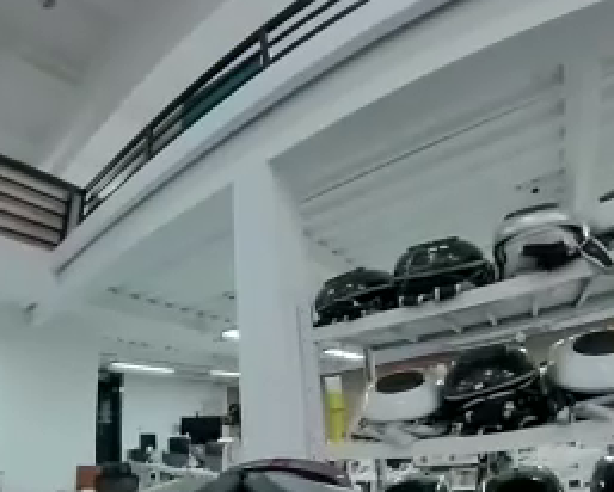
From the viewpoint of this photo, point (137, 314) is 3.51m away.
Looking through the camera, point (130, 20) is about 3.92m away.
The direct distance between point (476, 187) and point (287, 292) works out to 1.77m.
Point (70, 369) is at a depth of 3.74m.
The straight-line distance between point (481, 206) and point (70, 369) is 4.76m.
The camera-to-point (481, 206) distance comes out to 2.73m.
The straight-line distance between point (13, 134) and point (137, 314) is 4.18m.
